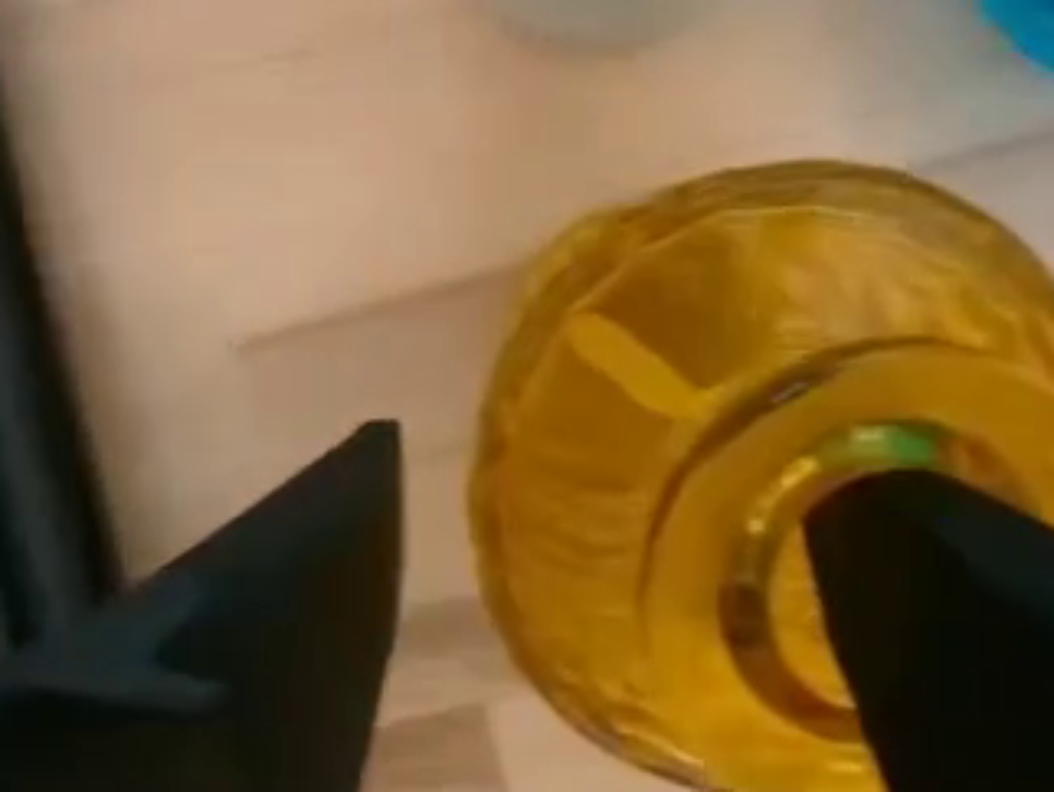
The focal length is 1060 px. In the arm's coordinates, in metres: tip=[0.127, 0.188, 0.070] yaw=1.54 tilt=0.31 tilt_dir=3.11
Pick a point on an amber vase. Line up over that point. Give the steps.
Amber vase: at (806, 482)
Where the gripper would land: (601, 464)
Offset right in the image ~ 0.017 m
Offset up in the image ~ 0.002 m
Image right, in the arm's axes = (cos(yaw), sin(yaw)) = (cos(1.54), sin(1.54)) = (0.031, 1.000)
Image up, in the arm's axes = (-sin(yaw), cos(yaw)) = (-1.000, 0.031)
Move = offset right * image right + offset up * image up = 0.017 * (0.031, 1.000) + 0.002 * (-1.000, 0.031) = (-0.001, 0.017) m
Goal = tip + move = (0.127, 0.188) + (-0.001, 0.017) = (0.126, 0.205) m
Length of the move = sqrt((-0.001)**2 + 0.017**2) = 0.017 m
Lined up already (within 0.02 m)? 0.017 < 0.02, so yes
